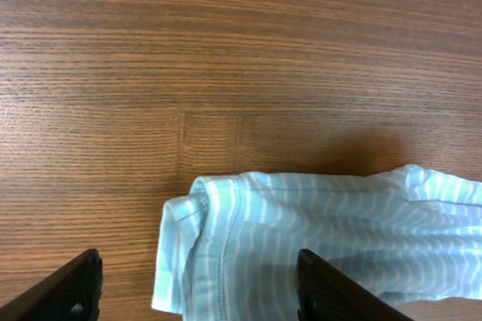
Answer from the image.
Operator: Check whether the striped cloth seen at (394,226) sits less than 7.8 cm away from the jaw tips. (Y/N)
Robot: N
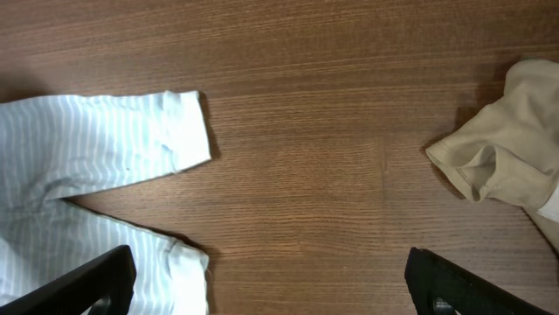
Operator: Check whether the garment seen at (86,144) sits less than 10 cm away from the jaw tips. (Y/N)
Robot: N
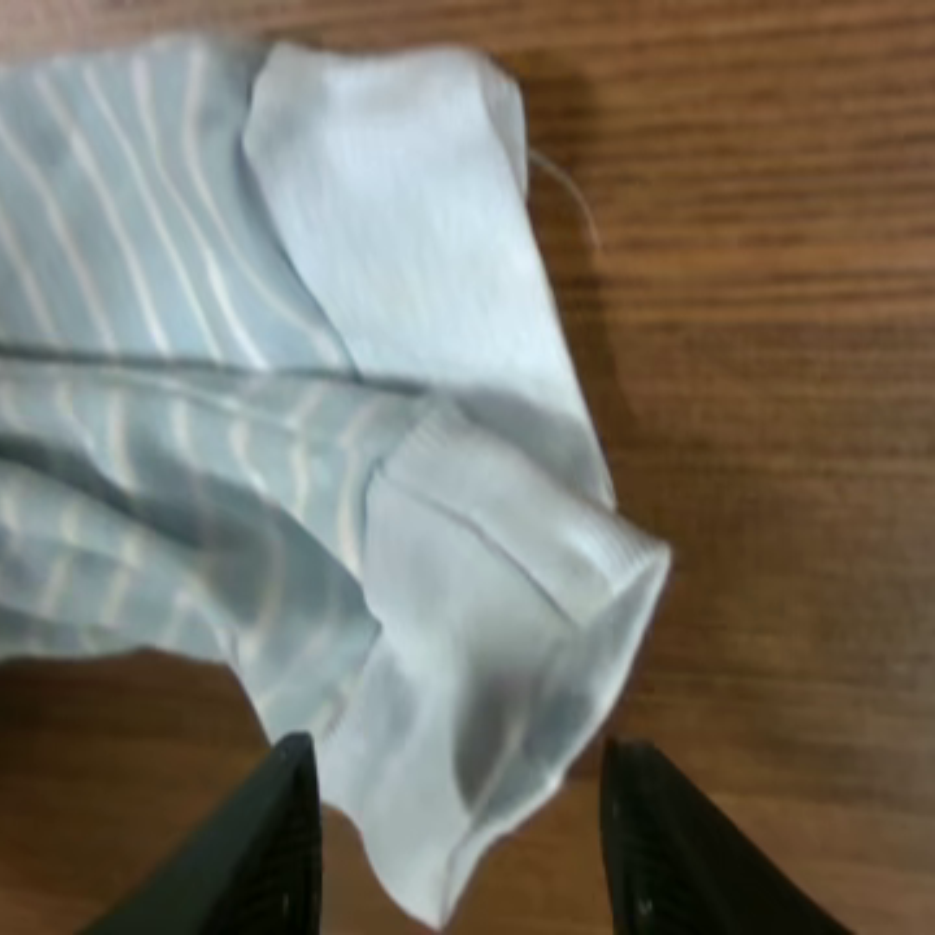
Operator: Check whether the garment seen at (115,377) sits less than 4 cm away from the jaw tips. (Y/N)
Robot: N
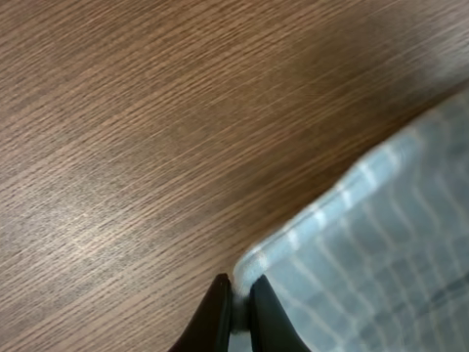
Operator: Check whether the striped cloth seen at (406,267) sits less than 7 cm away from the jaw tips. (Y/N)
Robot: N
